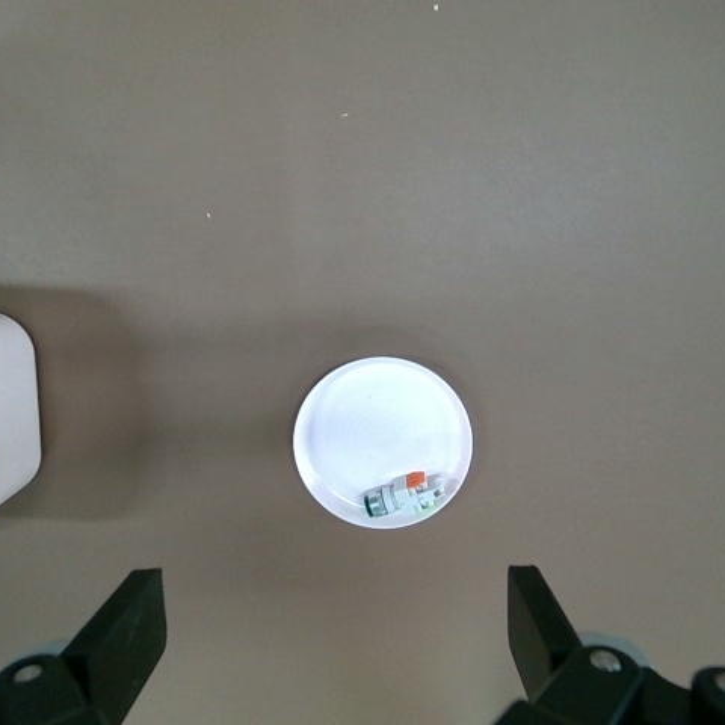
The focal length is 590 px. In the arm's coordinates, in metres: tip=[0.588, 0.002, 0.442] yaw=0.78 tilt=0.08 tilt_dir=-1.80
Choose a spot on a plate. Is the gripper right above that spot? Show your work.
Plate: at (379, 419)
Spot straight below the gripper: (391, 355)
Error right in the image ≈ -0.012 m
Error up in the image ≈ -0.069 m
Image right, in the arm's axes = (cos(yaw), sin(yaw)) = (cos(0.78), sin(0.78)) = (0.711, 0.703)
Image up, in the arm's axes = (-sin(yaw), cos(yaw)) = (-0.703, 0.711)
Move = error right × image right + error up × image up = -0.012 × (0.711, 0.703) + (-0.069) × (-0.703, 0.711) = (0.040, -0.057) m
Target = tip + move = (0.588, 0.002) + (0.040, -0.057) = (0.628, -0.055) m
Distance to move = √(0.040² + (-0.057)²) = 0.070 m
Lined up (within 0.02 m)? 0.070 ≥ 0.02, so no
